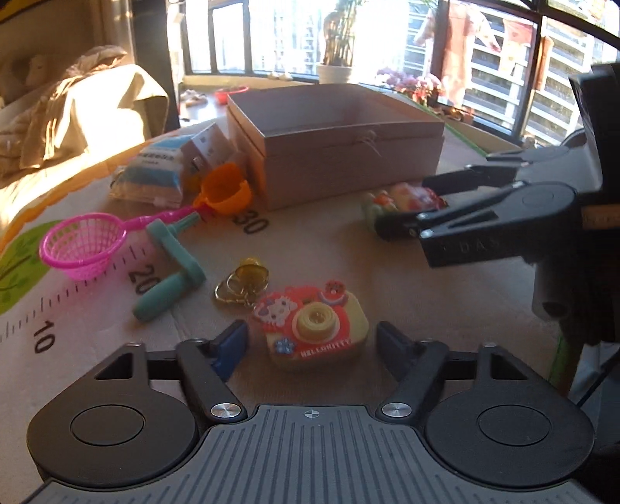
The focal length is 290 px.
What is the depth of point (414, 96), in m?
1.482
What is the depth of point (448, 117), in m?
1.665
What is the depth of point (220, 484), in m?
0.037
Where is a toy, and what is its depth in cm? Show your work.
Pixel: (310, 326)
Edges: (266, 338), (361, 309)
Span in pixels = √((361 − 266)² + (338 − 309)²) = 99 px
Actual span ≈ 5.1 cm
Depth = focal length × actual span / span in pixels = 290 × 5.1 / 99 = 14.9 cm
